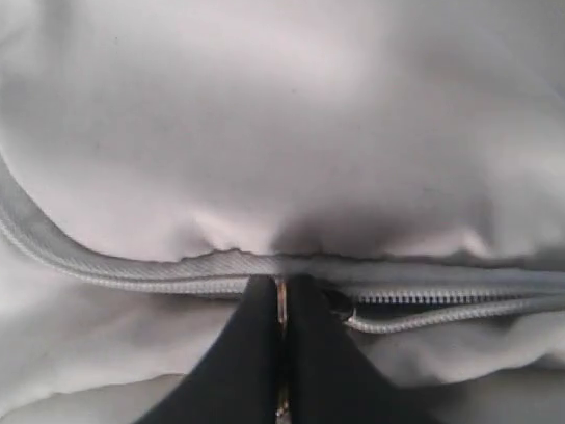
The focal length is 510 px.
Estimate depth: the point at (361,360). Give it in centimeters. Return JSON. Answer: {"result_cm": 8.3}
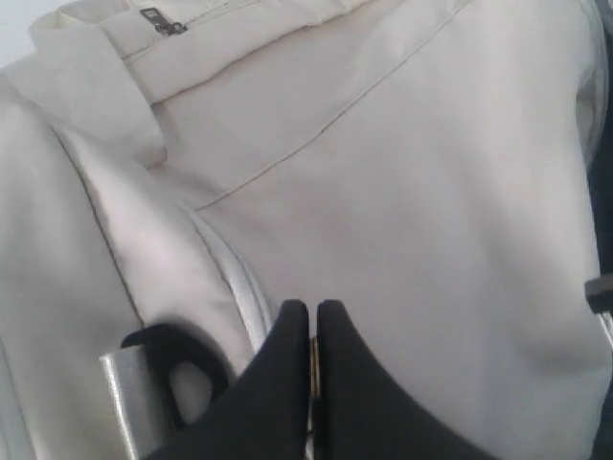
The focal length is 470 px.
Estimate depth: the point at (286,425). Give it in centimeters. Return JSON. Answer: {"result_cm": 6.7}
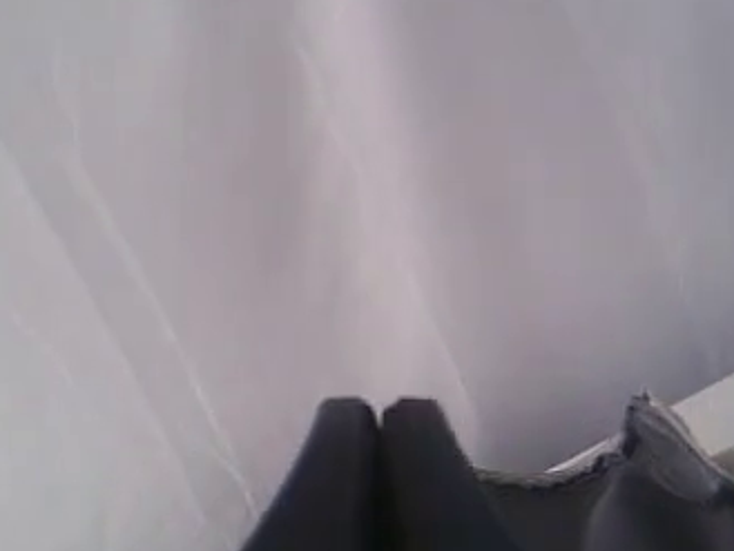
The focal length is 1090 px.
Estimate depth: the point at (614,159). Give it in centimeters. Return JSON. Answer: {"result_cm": 99.3}
